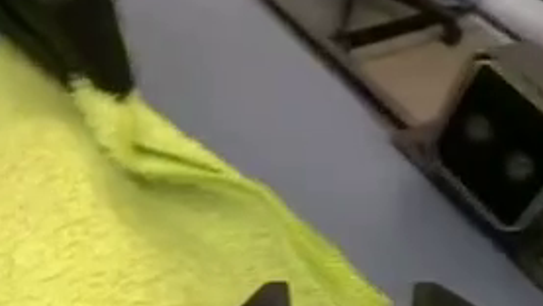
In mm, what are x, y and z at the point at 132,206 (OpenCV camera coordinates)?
(-42, 17, 196)

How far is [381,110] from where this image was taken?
253mm

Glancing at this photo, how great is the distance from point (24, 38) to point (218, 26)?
9.1 centimetres

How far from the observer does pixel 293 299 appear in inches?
7.02

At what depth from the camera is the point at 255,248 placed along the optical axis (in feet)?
0.626

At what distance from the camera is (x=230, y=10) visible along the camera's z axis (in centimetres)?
29.2

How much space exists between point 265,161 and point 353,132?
41mm

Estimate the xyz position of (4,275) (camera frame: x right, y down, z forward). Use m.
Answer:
(-0.071, 0.033, 0.170)

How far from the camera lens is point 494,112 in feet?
0.652

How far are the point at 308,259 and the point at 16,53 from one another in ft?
0.433

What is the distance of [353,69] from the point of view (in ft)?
0.880

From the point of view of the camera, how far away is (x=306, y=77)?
26.4 centimetres

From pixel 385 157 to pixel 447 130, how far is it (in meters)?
0.029

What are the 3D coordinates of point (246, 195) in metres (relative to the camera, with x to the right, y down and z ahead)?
(-0.008, 0.014, 0.201)

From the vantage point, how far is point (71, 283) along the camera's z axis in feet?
0.563

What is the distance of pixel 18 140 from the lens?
20.7 centimetres

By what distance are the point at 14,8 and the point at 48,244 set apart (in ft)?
0.253

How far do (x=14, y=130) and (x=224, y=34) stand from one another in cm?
10.3
